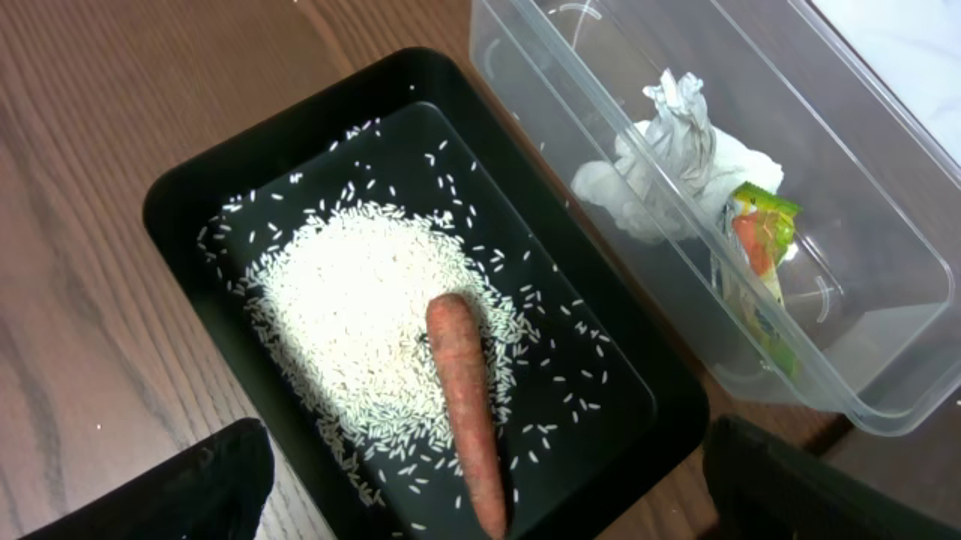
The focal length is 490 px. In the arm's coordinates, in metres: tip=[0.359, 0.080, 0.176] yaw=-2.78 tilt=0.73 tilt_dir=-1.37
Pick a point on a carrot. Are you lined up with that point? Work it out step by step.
Carrot: at (452, 327)
Going straight down, the gripper lands at: (433, 416)
Gap right in the picture ≈ 0.007 m
Gap up in the picture ≈ 0.046 m
Picture right, in the arm's axes = (cos(yaw), sin(yaw)) = (cos(-2.78), sin(-2.78)) = (-0.935, -0.354)
Picture up, in the arm's axes = (-sin(yaw), cos(yaw)) = (0.354, -0.935)
Move = gap right × picture right + gap up × picture up = 0.007 × (-0.935, -0.354) + 0.046 × (0.354, -0.935) = (0.010, -0.045) m
New position = tip + move = (0.359, 0.080) + (0.010, -0.045) = (0.369, 0.035) m
Length of the move = √(0.010² + (-0.045)²) = 0.046 m
Lined up (within 0.02 m)? 0.046 ≥ 0.02, so no
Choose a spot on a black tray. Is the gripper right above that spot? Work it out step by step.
Black tray: at (616, 450)
Going straight down, the gripper lands at: (433, 416)
Gap right in the picture ≈ 0.103 m
Gap up in the picture ≈ -0.018 m
Picture right, in the arm's axes = (cos(yaw), sin(yaw)) = (cos(-2.78), sin(-2.78)) = (-0.935, -0.354)
Picture up, in the arm's axes = (-sin(yaw), cos(yaw)) = (0.354, -0.935)
Move = gap right × picture right + gap up × picture up = 0.103 × (-0.935, -0.354) + (-0.018) × (0.354, -0.935) = (-0.103, -0.020) m
New position = tip + move = (0.359, 0.080) + (-0.103, -0.020) = (0.256, 0.060) m
Length of the move = √((-0.103)² + (-0.020)²) = 0.105 m
Lined up (within 0.02 m)? 0.105 ≥ 0.02, so no
